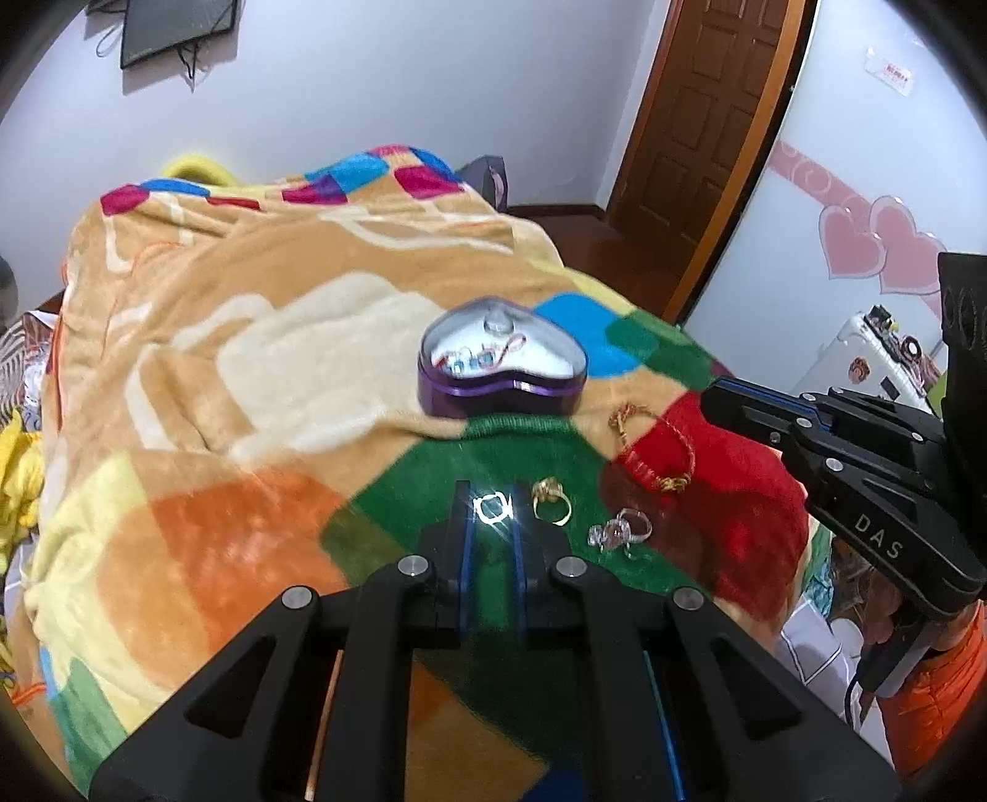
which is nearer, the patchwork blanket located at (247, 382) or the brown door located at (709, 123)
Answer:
The patchwork blanket, by the look of it.
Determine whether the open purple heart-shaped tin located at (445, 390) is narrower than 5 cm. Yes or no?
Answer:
no
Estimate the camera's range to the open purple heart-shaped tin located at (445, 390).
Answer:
About 8.0 in from the camera.
